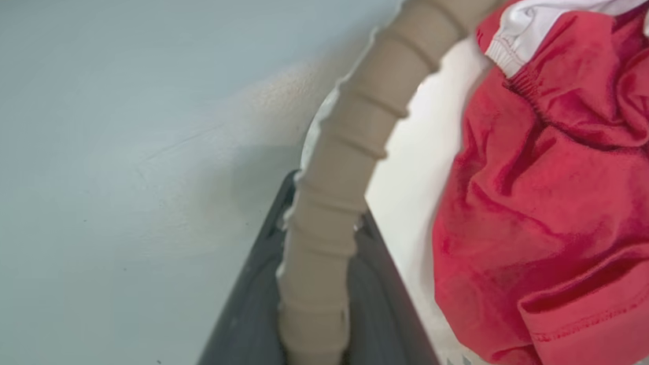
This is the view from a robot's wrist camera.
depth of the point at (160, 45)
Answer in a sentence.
The distance between the lens and the point at (160, 45) is 18.0 centimetres.

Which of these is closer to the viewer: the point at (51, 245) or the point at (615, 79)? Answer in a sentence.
Between the point at (51, 245) and the point at (615, 79), the lens is nearest to the point at (615, 79).

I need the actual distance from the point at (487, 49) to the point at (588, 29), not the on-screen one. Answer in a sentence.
The 3D distance between the point at (487, 49) and the point at (588, 29) comes to 4.0 centimetres.

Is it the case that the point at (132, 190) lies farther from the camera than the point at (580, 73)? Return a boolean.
True

